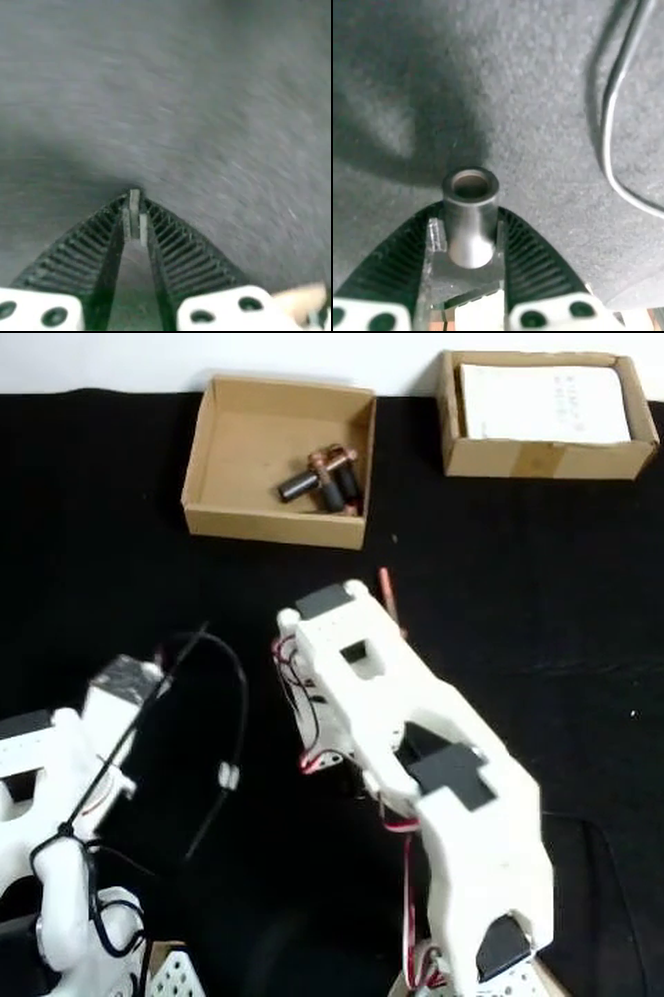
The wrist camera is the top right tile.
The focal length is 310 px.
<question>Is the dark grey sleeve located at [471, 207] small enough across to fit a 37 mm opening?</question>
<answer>Yes.</answer>
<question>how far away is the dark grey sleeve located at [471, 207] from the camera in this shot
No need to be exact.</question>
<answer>Roughly 103 mm.</answer>
